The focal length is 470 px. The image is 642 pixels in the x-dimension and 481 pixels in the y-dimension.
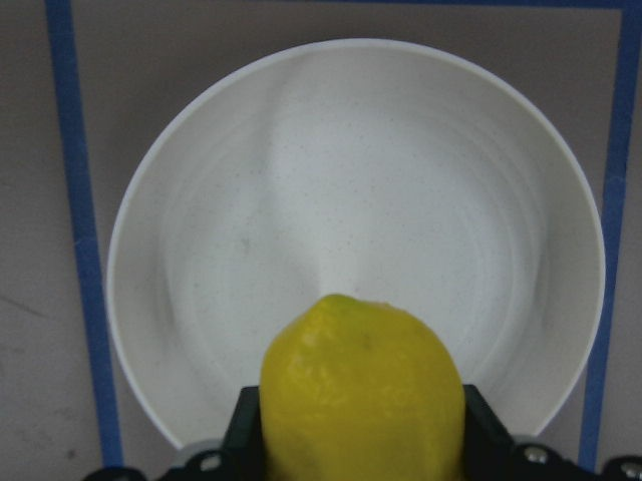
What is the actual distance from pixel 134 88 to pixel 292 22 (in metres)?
0.069

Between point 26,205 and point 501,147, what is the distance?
0.200 metres

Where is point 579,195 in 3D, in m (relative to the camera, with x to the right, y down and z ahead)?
(0.101, -0.018, 0.184)

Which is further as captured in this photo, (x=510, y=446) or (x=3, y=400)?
(x=3, y=400)

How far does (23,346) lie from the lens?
8.25 inches

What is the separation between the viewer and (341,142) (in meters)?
0.194

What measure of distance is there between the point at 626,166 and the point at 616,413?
12.4 cm

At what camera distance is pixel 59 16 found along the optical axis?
182mm

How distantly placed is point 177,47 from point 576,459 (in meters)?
0.272

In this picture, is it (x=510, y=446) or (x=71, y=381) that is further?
(x=71, y=381)

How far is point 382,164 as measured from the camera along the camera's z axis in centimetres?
19.8

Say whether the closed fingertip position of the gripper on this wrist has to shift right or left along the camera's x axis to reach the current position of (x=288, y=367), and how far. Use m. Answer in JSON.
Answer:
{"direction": "left", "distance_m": 0.022}

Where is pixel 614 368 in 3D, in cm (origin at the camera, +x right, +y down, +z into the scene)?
(14.3, 6.3, 22.8)

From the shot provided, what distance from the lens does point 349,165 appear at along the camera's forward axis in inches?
7.75

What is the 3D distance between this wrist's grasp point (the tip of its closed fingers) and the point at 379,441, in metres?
0.035

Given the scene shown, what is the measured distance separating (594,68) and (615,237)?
0.076 m

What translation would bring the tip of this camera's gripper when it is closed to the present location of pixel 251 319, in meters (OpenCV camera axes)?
(-0.044, -0.023, 0.048)

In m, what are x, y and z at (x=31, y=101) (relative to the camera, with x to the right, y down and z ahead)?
(-0.118, -0.056, 0.188)

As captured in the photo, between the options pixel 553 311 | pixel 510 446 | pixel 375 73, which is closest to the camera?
pixel 510 446

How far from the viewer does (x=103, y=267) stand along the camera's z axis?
0.671ft

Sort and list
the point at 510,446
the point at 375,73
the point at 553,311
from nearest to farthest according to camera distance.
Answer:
the point at 510,446 < the point at 375,73 < the point at 553,311

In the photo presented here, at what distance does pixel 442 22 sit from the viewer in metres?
0.190

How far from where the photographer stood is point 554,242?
199 mm

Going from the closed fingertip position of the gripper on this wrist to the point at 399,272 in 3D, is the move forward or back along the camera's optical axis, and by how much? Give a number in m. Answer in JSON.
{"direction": "forward", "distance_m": 0.048}

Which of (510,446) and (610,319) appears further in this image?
(610,319)

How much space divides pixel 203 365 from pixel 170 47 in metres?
0.135

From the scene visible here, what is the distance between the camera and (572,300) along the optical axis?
199 mm
